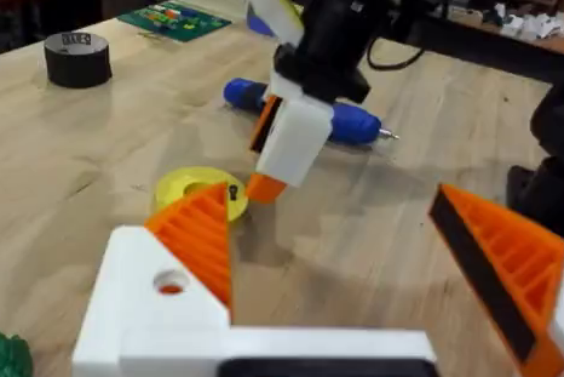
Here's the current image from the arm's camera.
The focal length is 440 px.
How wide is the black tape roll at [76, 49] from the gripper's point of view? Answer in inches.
3.2
